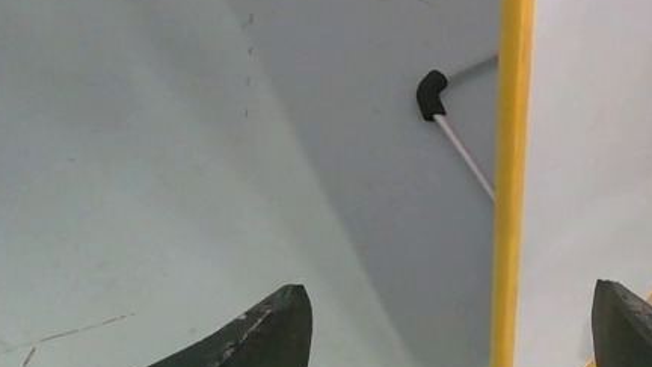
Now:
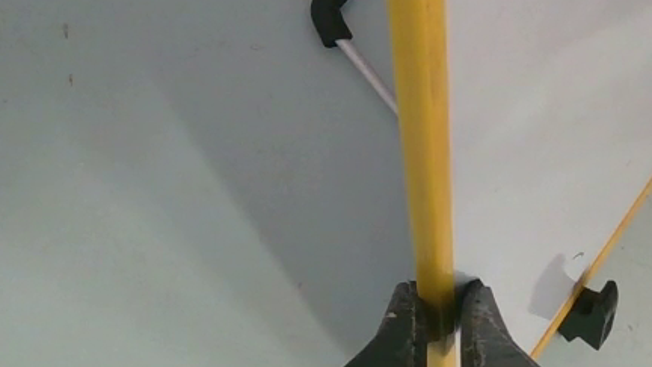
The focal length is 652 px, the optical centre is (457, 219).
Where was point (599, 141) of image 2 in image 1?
[637, 171]
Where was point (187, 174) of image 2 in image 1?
[316, 191]
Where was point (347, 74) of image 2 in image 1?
[440, 142]
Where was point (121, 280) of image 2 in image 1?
[259, 257]
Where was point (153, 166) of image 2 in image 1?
[292, 181]
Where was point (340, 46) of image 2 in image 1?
[436, 119]
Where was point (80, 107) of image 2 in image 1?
[249, 132]
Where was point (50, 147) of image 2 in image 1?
[226, 155]
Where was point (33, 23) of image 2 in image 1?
[228, 73]
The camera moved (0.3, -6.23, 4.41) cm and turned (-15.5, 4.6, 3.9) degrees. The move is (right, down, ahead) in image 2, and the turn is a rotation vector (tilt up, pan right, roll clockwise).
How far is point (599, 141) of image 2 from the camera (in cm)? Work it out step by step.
Same point in image 1: (637, 171)
Lens distortion: small
With the camera's turn undone = (637, 171) rotated by (15.5, -4.6, -3.9) degrees = (581, -23)
Shift in y = -23 − 141 = -164 px
Pixels from centre = -23 − 219 = -242 px
Depth = (focal length × move down − pixels from centre × move ahead) ÷ shift = (652 × (-6.23) − (-242) × 4.41) ÷ (-164) = (-4061.96 − (-1067.22)) ÷ (-164) = -2994.74 ÷ (-164) = 18.3 cm
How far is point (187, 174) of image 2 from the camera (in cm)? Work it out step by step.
Same point in image 1: (316, 191)
Lens distortion: small
With the camera's turn undone = (316, 191) rotated by (15.5, -4.6, -3.9) degrees = (243, 18)
Shift in y = 18 − 174 = -156 px
Pixels from centre = 18 − 219 = -201 px
Depth = (focal length × move down − pixels from centre × move ahead) ÷ shift = (652 × (-6.23) − (-201) × 4.41) ÷ (-156) = (-4061.96 − (-886.41)) ÷ (-156) = -3175.55 ÷ (-156) = 20.4 cm
